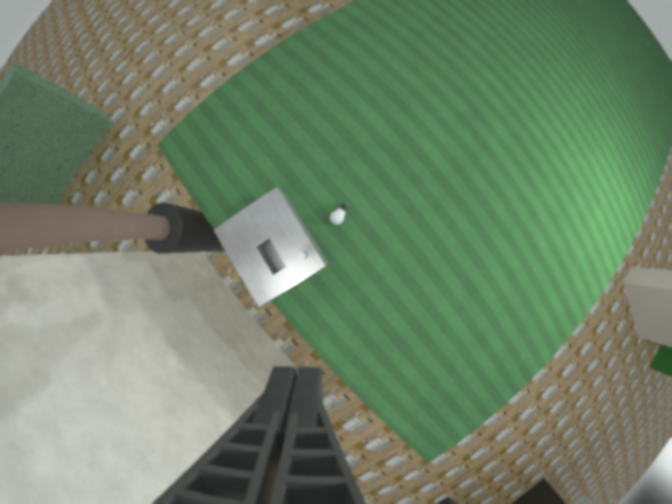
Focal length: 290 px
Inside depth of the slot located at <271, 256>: 0.040 m
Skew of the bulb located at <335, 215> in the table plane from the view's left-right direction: 55 degrees
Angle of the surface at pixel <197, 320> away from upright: 0 degrees
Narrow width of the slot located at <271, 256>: 0.022 m
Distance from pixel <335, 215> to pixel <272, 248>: 0.104 m
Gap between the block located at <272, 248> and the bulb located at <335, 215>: 0.038 m
